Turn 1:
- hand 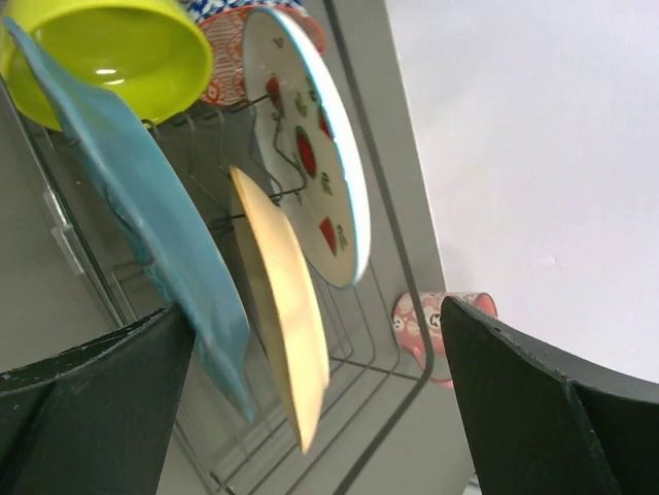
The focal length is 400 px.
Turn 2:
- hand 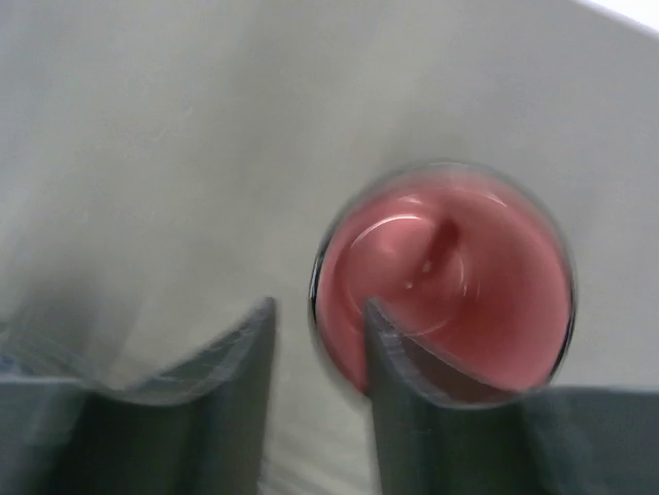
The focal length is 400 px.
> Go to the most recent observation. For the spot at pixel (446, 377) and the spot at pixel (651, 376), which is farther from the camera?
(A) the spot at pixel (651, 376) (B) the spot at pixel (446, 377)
(A)
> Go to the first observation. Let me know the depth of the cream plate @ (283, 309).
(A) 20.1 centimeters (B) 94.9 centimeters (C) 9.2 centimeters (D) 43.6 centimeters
(A)
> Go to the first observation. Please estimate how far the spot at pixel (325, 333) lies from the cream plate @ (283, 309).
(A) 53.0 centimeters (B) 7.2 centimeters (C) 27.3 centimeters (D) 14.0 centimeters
(C)
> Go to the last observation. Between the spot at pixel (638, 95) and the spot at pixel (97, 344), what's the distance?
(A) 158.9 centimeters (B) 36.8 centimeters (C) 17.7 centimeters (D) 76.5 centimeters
(B)
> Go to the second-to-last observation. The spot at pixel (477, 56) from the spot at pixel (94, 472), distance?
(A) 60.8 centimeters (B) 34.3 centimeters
(A)
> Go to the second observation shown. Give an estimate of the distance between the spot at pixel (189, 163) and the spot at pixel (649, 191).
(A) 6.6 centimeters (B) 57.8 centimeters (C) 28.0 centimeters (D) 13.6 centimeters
(C)
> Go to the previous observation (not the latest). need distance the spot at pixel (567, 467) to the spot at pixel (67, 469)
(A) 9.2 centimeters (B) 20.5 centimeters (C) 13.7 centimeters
(A)
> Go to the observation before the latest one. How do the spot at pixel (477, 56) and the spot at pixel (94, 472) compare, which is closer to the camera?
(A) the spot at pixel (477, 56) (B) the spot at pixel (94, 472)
(B)
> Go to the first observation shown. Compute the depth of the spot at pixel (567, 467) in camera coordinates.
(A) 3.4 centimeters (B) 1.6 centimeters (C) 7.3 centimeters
(C)
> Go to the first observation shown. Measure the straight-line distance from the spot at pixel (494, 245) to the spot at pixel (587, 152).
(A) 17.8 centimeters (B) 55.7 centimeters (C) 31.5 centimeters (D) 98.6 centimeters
(A)
